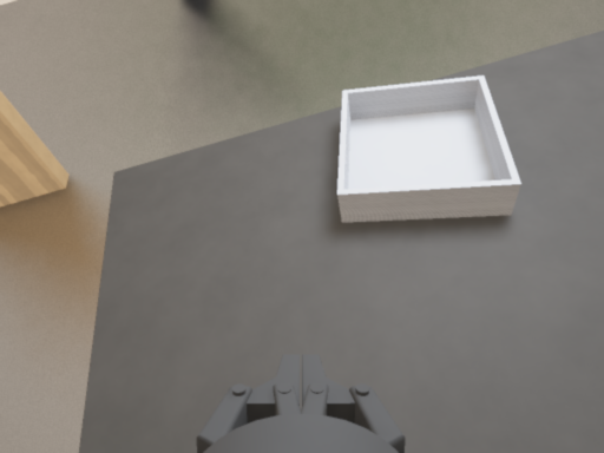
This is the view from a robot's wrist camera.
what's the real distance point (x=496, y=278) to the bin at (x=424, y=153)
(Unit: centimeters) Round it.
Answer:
22 centimeters.
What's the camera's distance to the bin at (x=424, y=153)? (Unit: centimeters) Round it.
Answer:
61 centimeters.
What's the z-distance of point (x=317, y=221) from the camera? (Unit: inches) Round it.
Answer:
22 inches.
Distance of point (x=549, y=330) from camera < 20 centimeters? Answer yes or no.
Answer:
No.
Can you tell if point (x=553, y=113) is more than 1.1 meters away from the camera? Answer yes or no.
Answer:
No.
